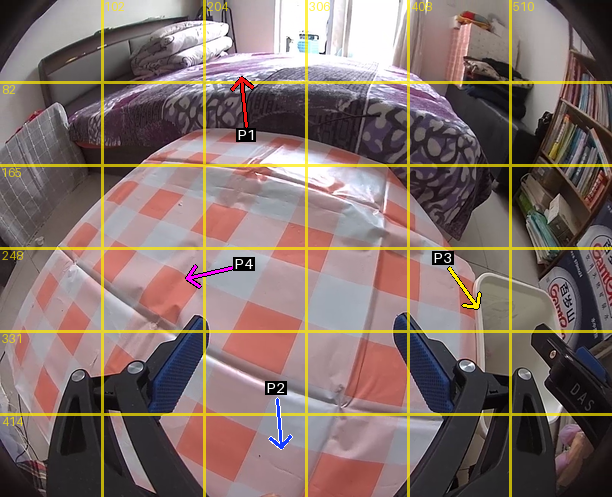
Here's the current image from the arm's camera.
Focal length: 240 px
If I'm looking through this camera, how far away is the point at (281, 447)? 14.1cm
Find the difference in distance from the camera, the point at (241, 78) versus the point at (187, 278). 26.1cm
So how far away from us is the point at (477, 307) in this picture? 22.0cm
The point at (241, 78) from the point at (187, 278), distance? 56.8cm
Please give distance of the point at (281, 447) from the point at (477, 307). 25.7cm
